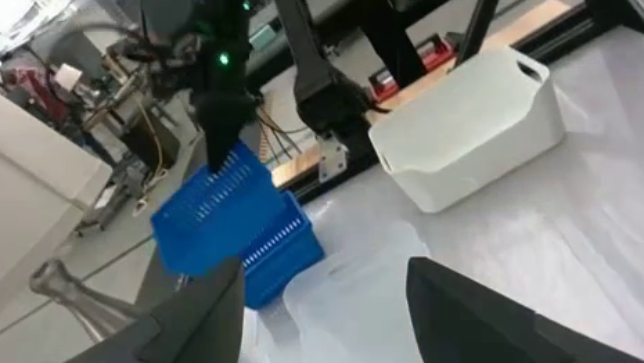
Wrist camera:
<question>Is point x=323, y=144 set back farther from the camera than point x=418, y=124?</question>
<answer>Yes</answer>
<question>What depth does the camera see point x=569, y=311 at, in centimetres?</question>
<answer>About 38.0 cm</answer>
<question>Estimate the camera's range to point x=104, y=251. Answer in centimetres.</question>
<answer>About 386.7 cm</answer>
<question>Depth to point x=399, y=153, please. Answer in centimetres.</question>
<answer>About 62.5 cm</answer>
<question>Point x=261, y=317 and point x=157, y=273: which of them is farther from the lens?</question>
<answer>Point x=157, y=273</answer>
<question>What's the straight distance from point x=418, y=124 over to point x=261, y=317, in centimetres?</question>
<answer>About 33.7 cm</answer>
